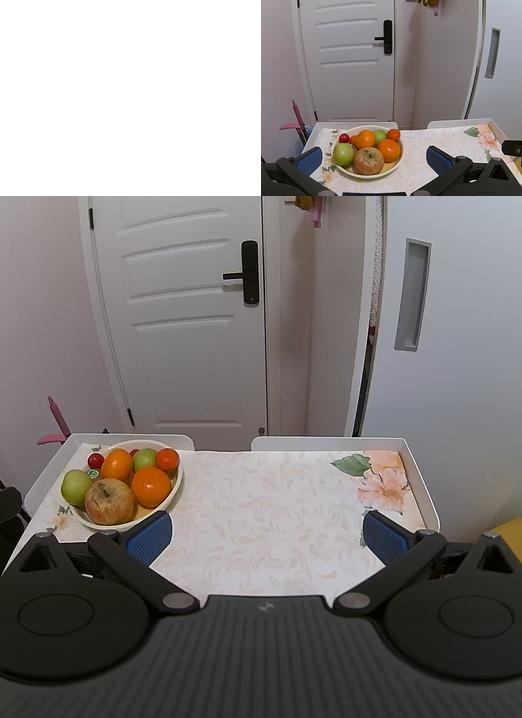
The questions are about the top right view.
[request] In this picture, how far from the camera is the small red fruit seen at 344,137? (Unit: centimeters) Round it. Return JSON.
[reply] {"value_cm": 44}
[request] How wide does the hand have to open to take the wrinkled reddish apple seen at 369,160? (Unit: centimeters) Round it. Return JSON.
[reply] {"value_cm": 7}
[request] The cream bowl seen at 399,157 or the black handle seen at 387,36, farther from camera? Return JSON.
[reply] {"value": "black handle"}
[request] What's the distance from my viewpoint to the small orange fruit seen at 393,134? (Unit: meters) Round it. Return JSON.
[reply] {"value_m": 0.44}
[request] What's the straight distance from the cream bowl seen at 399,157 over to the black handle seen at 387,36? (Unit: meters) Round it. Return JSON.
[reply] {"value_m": 1.01}
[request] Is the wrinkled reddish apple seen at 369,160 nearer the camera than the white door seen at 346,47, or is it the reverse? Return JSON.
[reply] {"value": "wrinkled reddish apple"}
